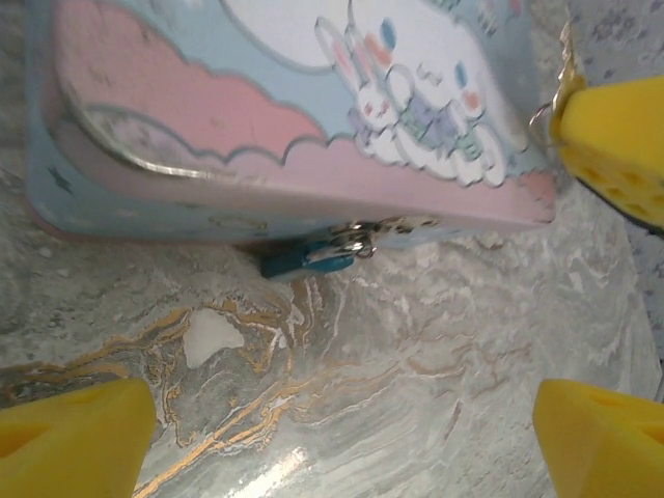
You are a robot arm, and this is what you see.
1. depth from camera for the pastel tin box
approx. 70 mm
